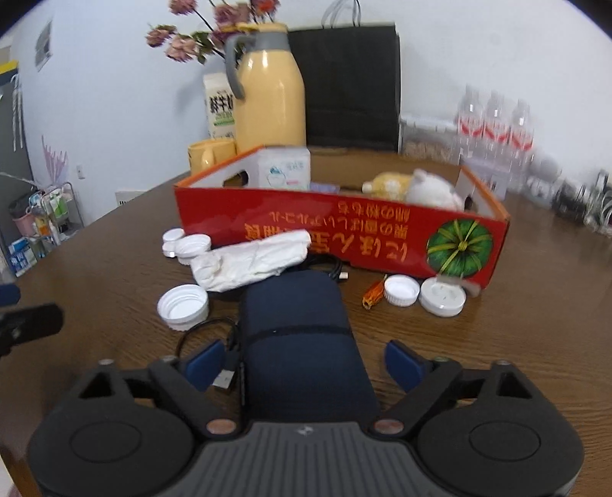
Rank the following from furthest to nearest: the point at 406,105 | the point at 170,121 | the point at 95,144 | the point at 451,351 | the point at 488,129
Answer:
the point at 95,144, the point at 170,121, the point at 406,105, the point at 488,129, the point at 451,351

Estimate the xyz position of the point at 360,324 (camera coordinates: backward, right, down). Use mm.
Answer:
(-209, 40, 36)

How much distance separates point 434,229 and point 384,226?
4.2 cm

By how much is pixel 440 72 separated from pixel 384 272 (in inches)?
21.80

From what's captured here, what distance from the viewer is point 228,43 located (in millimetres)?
344

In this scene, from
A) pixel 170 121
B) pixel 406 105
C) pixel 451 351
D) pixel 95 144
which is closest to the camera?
pixel 451 351

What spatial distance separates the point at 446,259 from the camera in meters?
0.22

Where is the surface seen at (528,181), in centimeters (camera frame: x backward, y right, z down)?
(-49.0, 52.0, -22.1)

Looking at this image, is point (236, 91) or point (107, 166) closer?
point (236, 91)

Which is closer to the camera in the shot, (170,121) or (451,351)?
(451,351)

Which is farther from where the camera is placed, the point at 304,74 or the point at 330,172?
the point at 304,74

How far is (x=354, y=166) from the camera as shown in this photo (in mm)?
420

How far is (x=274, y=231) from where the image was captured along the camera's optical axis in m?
0.27

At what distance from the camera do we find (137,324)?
0.21 m

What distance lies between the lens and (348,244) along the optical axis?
0.816 feet

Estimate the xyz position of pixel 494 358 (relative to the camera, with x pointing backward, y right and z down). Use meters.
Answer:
(-0.172, 0.140, 0.061)

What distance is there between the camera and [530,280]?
9.71 inches

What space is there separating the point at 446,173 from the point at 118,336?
460 millimetres

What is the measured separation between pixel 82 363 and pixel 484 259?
348 mm

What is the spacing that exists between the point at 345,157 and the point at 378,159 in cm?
5.1

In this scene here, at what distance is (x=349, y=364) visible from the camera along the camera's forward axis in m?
0.15

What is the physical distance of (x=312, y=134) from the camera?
57.4 centimetres

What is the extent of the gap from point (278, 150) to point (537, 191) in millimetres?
591
